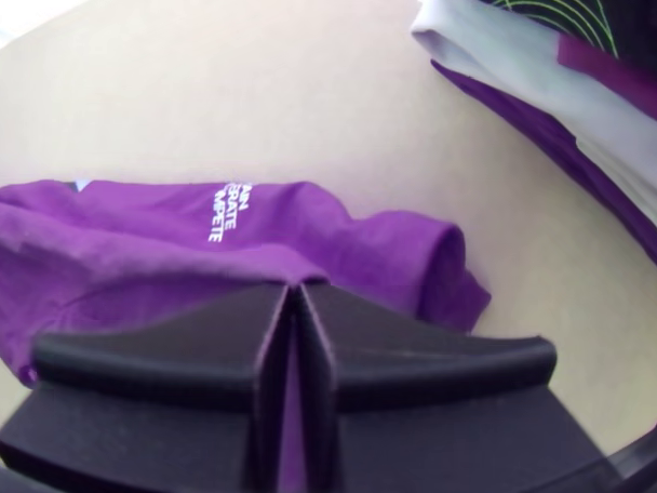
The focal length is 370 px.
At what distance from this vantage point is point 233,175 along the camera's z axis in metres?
0.223

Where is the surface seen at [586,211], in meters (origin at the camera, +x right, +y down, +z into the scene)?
(0.147, -0.013, 0.173)

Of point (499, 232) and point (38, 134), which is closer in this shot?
point (499, 232)

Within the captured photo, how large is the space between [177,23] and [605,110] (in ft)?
0.960

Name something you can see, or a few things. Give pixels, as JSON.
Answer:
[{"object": "cloth", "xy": [135, 276]}]

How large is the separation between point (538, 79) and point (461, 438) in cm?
13.3

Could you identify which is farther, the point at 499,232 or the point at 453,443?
the point at 499,232

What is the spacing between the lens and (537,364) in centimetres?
4.3

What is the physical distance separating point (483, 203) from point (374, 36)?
0.121 metres

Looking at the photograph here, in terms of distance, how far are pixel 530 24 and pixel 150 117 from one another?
25.0 cm

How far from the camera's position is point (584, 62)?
0.329 feet

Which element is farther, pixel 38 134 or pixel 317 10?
pixel 38 134

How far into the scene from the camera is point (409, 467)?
0.034m

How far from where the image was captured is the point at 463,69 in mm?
143

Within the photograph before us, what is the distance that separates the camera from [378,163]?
0.664 ft

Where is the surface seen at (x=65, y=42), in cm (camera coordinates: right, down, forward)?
(-28.0, -20.7, 27.6)

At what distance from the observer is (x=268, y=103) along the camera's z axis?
0.218 metres

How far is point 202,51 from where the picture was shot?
231 millimetres
